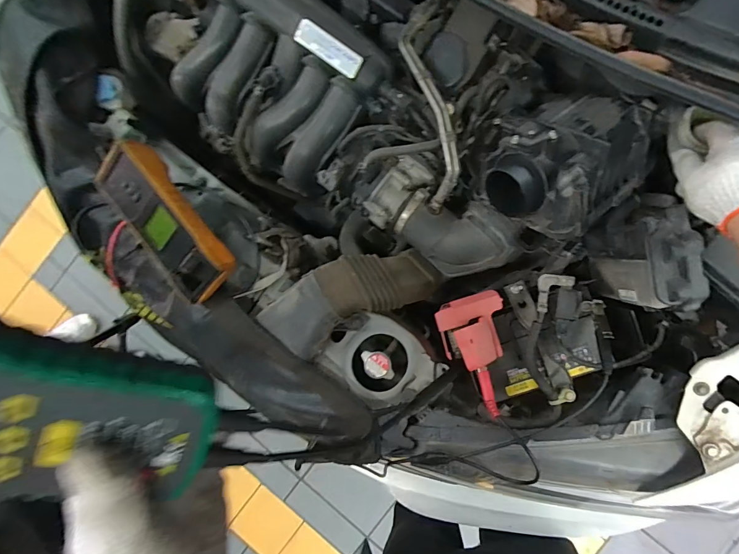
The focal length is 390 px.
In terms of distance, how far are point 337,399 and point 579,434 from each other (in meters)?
0.356

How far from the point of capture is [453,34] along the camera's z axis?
55.5 cm

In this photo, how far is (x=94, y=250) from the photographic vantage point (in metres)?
0.769

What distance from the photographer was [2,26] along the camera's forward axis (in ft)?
2.419

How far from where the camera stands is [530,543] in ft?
2.220

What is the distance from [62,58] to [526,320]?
88.3 cm

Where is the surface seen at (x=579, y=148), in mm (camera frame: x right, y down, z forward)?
(249, -150, 451)

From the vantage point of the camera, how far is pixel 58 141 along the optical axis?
0.683 metres

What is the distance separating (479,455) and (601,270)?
0.370 metres

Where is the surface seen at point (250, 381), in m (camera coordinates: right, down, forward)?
(-0.204, 0.184, 0.690)

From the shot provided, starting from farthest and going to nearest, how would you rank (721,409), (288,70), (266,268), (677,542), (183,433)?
1. (677,542)
2. (266,268)
3. (288,70)
4. (721,409)
5. (183,433)

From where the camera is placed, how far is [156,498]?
214mm

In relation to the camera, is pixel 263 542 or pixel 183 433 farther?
pixel 263 542

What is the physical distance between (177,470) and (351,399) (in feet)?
1.366

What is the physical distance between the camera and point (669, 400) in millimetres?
456

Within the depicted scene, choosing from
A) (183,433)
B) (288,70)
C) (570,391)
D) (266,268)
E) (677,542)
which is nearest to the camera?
(183,433)

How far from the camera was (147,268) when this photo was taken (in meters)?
0.712

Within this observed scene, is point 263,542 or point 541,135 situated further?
point 263,542

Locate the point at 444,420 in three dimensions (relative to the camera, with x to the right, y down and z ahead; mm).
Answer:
(111, 210, 546)

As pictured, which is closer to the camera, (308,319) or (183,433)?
(183,433)

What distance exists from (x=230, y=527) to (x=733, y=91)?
1.698 meters

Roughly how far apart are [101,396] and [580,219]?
46.9 cm

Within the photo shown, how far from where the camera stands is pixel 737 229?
34.9cm
